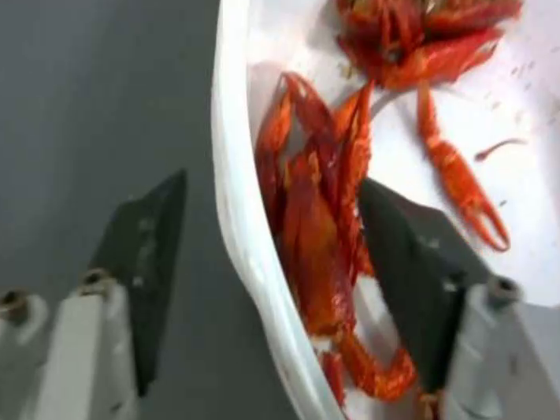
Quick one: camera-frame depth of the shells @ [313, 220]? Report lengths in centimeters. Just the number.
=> 13.1
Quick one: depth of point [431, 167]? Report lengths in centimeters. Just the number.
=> 17.6
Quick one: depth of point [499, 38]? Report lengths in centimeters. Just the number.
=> 19.3
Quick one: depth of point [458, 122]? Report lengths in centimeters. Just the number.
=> 19.0
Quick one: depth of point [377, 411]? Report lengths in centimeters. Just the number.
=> 15.3
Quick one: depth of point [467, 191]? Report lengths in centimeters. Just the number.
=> 17.0
